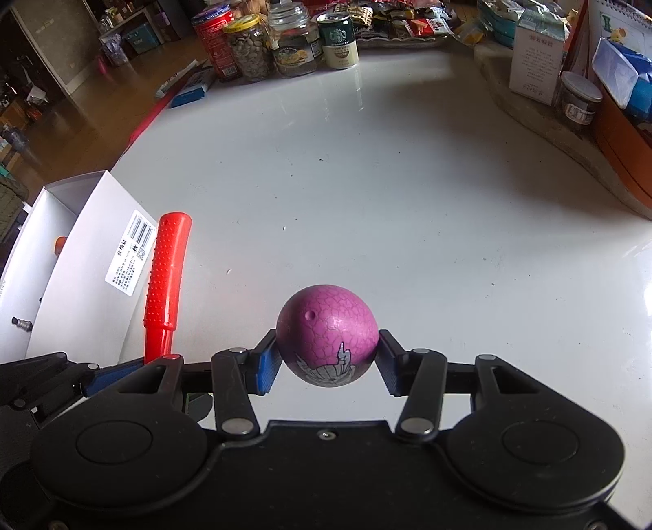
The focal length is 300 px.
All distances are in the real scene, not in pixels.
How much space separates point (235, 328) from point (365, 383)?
124 millimetres

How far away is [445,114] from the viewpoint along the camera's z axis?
33.6 cm

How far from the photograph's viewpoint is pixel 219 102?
0.46m

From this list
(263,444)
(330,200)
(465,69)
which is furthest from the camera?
(465,69)

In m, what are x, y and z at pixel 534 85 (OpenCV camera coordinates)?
(0.251, -0.223, 0.260)

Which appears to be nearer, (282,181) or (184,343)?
(184,343)

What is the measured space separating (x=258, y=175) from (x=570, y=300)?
1.170 feet

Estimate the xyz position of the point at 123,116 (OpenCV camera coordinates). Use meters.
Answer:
(-1.159, -0.850, 1.265)

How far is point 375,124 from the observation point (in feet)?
1.14

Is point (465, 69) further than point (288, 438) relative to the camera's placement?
Yes

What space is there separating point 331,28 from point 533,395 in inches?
19.68

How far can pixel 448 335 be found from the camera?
0.734 feet

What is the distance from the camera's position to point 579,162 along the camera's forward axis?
0.27m

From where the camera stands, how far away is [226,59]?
0.44 m

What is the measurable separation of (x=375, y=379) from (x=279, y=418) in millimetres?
82

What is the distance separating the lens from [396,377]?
98mm

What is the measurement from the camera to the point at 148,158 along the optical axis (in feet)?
1.40

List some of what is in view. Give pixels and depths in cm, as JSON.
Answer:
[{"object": "purple egg", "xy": [326, 334], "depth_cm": 10.4}]
